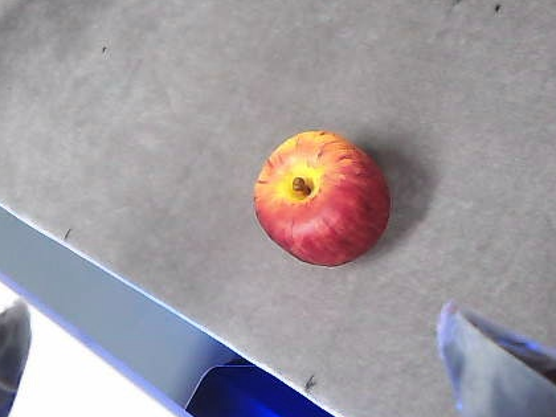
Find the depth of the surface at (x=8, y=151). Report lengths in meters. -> 0.49 m
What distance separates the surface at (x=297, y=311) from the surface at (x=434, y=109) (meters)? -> 0.15 m
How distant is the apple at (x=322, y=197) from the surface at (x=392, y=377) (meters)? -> 0.11 m
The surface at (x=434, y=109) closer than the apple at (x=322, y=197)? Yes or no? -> no
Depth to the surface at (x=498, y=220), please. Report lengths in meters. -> 0.33 m
